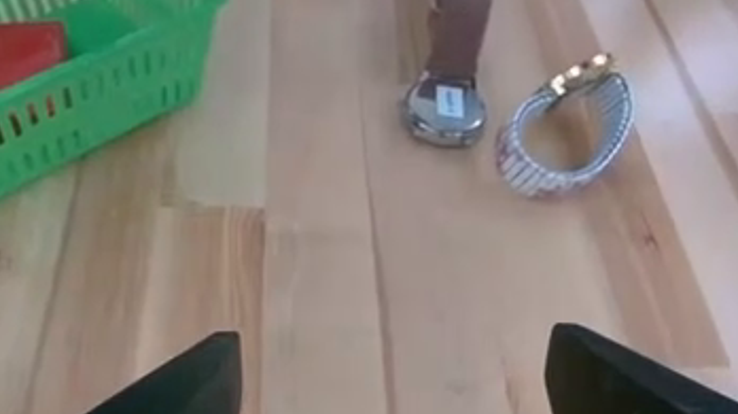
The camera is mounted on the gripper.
[request] The brown-strapped watch at 446,60 is not as close as the red rectangle at 22,56 to which side edge of the photo, right or left?
[reply] left
[request] If someone behind the camera can't find the red rectangle at 22,56, should I say check to the right or left of the brown-strapped watch at 446,60?
[reply] left
